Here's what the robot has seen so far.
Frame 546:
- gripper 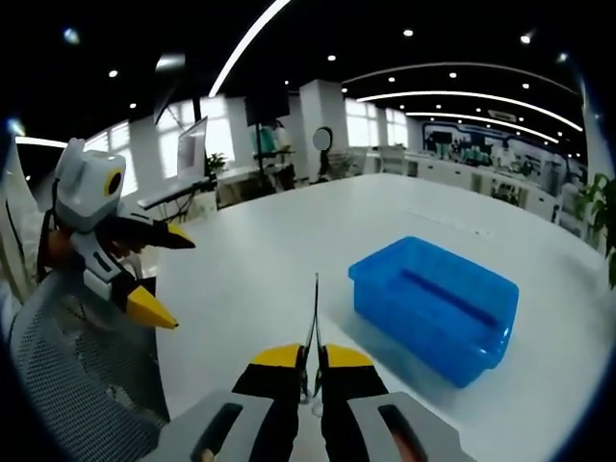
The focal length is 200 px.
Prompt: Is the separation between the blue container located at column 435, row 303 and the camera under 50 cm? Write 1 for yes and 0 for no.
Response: 1

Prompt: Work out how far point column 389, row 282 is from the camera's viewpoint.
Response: 24.4 cm

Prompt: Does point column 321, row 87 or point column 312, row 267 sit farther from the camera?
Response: point column 321, row 87

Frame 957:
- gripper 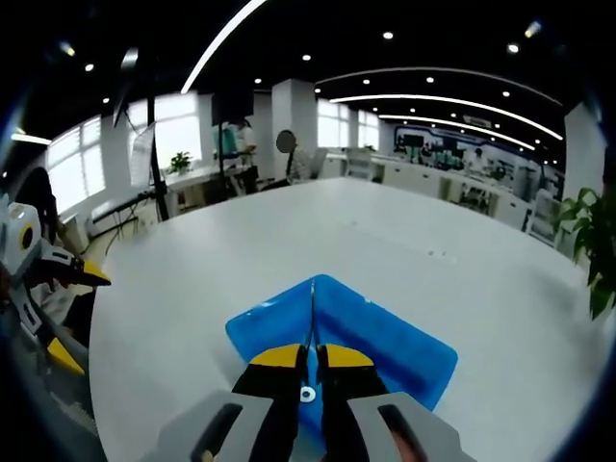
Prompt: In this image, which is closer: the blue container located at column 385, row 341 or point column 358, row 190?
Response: the blue container located at column 385, row 341

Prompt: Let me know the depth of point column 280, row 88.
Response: 331.6 cm

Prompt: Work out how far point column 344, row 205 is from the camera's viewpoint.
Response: 61.7 cm

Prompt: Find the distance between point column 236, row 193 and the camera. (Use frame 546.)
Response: 270.0 cm

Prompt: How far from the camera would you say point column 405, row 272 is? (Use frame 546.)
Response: 25.2 cm

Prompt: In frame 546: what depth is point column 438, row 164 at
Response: 206.0 cm

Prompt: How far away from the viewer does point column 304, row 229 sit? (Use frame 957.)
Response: 45.6 cm

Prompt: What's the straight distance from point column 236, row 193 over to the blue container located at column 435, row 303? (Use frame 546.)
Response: 289.4 cm

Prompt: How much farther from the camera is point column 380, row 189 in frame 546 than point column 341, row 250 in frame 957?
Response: 34.4 cm

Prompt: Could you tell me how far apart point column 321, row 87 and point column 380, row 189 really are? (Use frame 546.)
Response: 399.8 cm

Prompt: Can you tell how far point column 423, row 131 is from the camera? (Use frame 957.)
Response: 449.6 cm

